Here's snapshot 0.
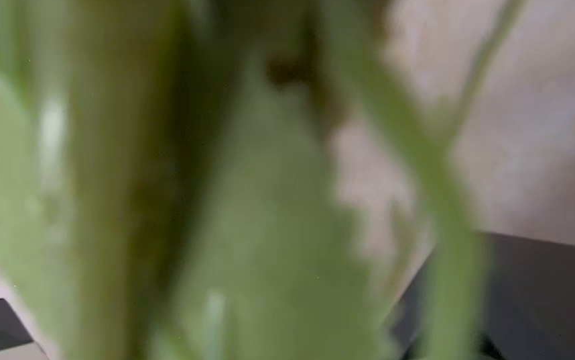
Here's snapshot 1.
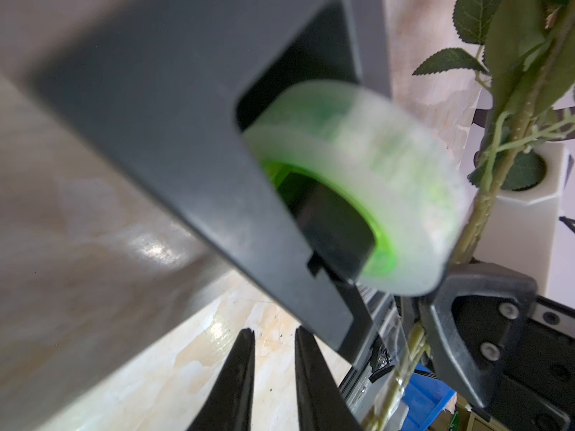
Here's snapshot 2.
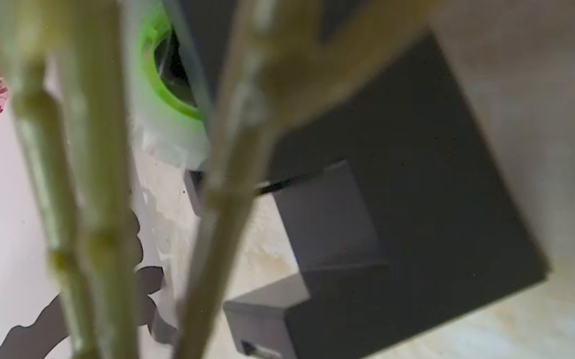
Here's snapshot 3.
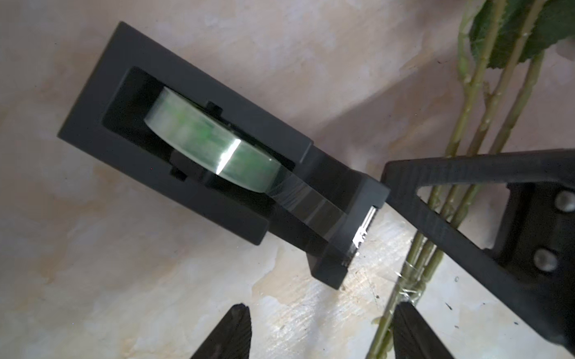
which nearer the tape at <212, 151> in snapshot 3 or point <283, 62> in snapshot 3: The tape at <212, 151> in snapshot 3.
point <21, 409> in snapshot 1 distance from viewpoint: 64 millimeters.
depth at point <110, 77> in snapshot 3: 100 millimeters.
